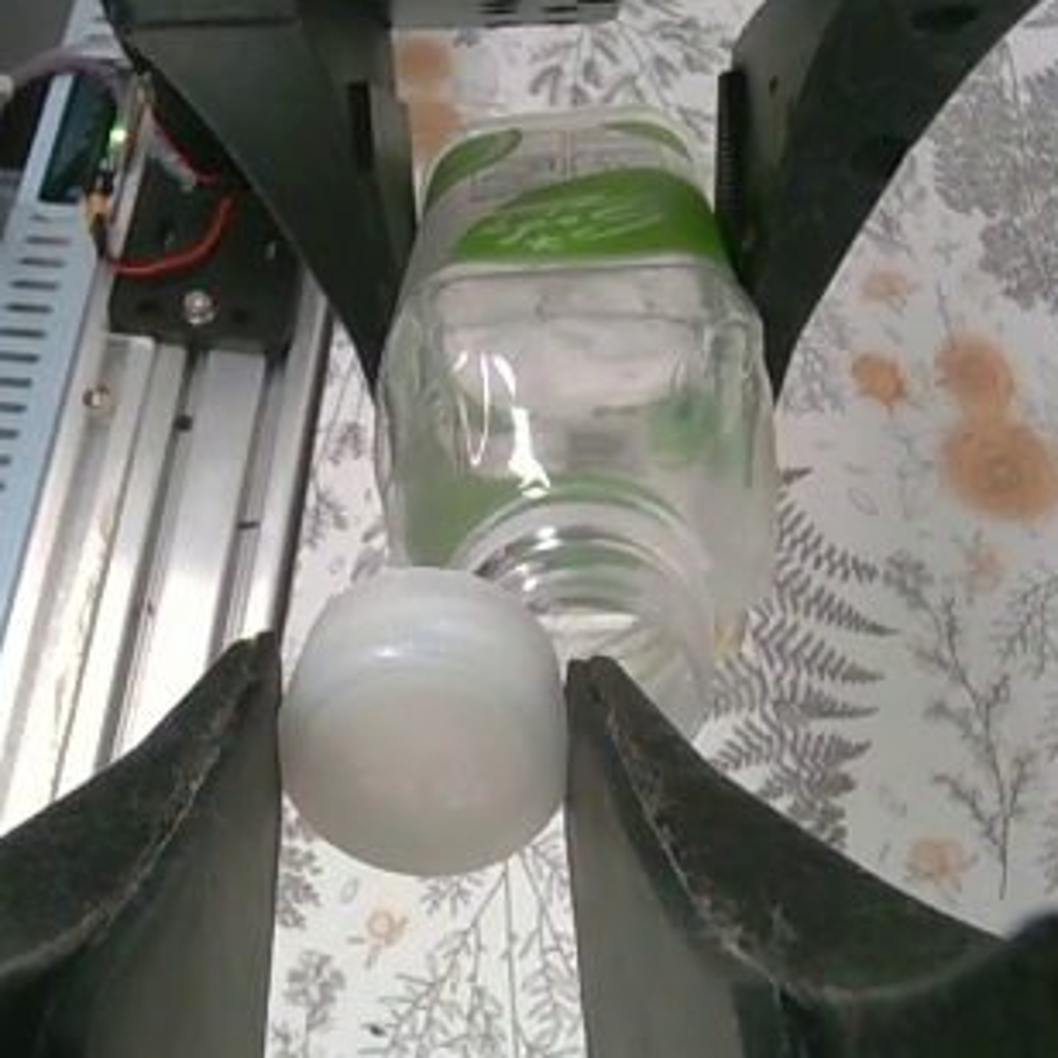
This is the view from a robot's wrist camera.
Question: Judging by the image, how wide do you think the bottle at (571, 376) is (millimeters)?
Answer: 57 mm

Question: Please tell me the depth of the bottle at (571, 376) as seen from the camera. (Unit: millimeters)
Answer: 176 mm

